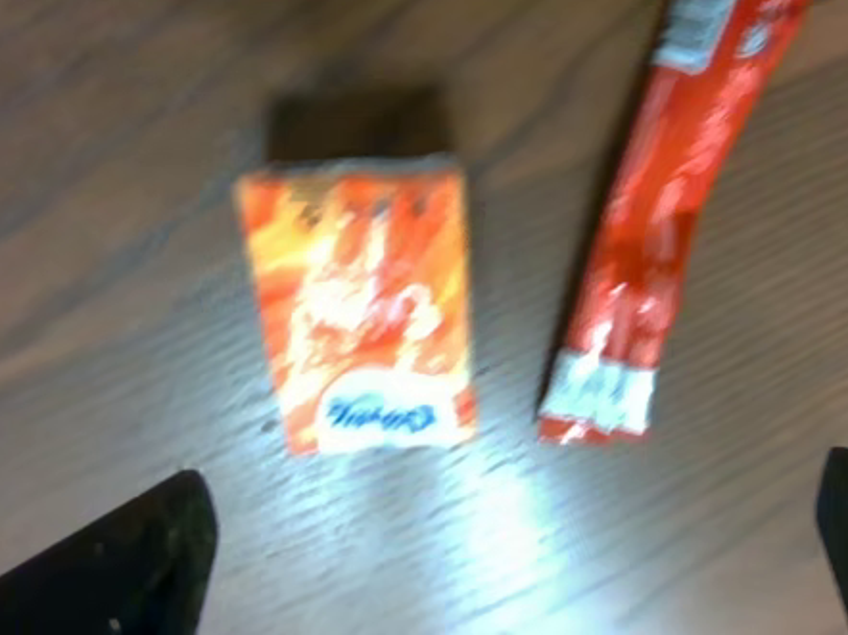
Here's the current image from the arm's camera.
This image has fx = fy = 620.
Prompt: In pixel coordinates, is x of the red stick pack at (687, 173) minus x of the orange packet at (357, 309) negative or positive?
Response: positive

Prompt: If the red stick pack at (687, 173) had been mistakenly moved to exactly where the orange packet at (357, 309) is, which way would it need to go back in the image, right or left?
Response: right

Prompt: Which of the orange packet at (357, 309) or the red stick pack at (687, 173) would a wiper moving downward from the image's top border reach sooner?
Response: the red stick pack

